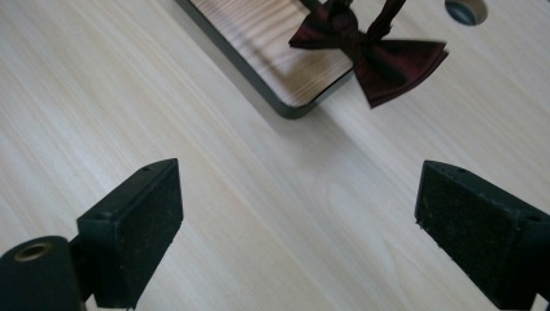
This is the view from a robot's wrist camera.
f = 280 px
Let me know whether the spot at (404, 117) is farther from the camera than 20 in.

No.

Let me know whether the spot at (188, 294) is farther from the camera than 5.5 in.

Yes.

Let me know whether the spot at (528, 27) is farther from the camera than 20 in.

No.

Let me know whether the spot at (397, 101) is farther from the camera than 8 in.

Yes.

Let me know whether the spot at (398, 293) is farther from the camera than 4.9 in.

Yes.

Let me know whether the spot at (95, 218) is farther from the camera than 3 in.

No.

